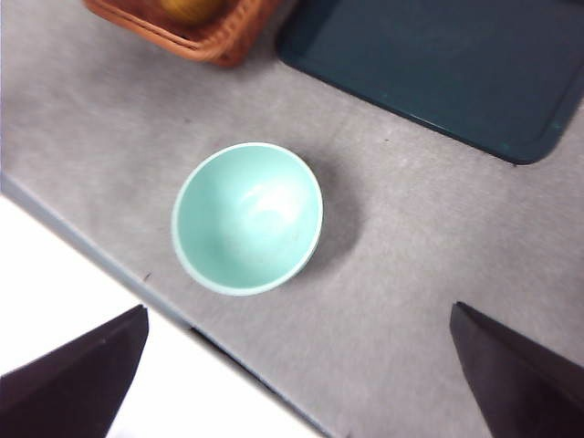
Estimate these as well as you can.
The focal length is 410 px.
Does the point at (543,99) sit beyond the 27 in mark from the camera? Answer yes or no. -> no
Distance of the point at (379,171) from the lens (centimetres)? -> 35.4 cm
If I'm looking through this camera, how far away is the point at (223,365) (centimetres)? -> 34.1 cm
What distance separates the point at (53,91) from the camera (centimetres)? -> 46.5 cm
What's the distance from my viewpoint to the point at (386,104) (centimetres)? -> 36.1 cm
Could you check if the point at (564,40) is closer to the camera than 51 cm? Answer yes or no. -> yes
